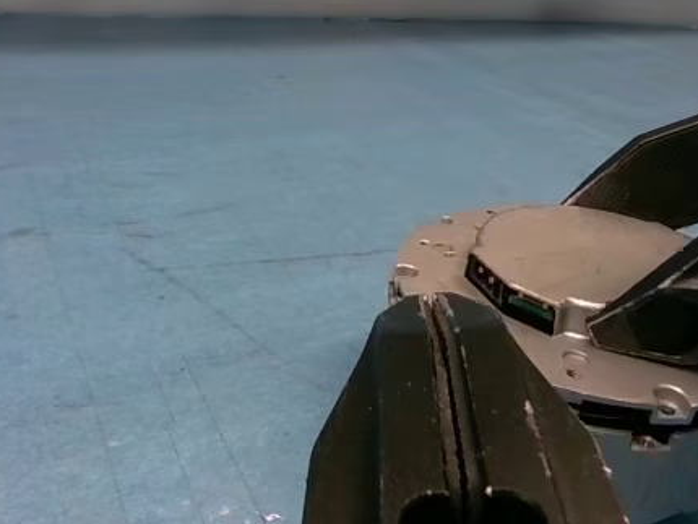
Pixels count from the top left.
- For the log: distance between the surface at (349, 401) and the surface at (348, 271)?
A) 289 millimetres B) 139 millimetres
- B
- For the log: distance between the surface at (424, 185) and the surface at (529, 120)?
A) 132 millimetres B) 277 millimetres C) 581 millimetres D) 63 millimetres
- A
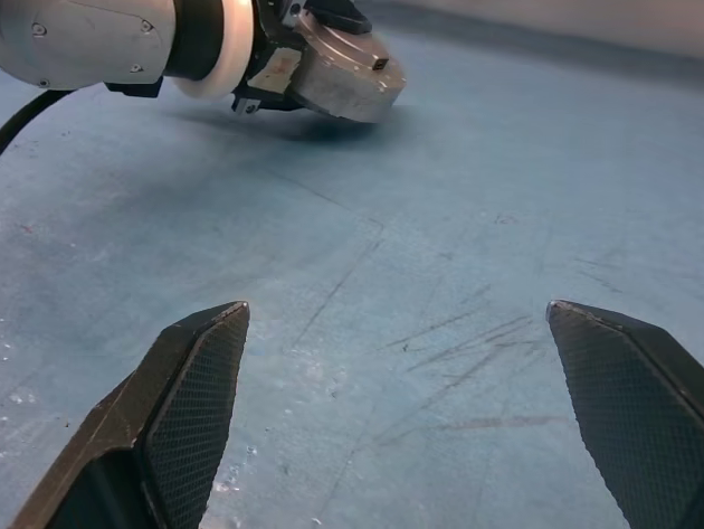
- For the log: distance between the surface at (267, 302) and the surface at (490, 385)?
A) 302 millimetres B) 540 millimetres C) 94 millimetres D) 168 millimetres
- C
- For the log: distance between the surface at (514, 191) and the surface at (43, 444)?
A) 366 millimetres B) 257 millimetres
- B
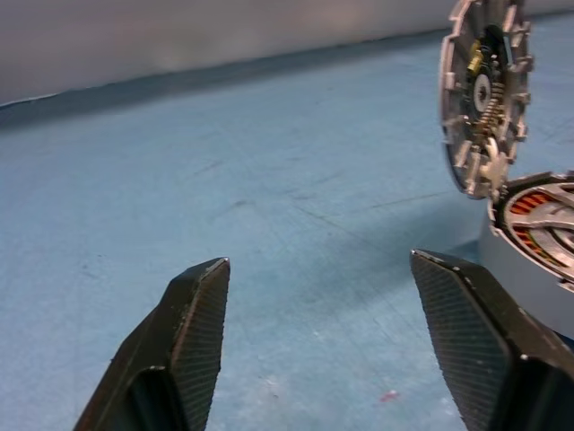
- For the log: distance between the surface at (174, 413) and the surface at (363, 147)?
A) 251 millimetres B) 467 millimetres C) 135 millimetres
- A
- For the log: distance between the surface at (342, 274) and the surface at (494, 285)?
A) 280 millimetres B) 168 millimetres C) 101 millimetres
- C
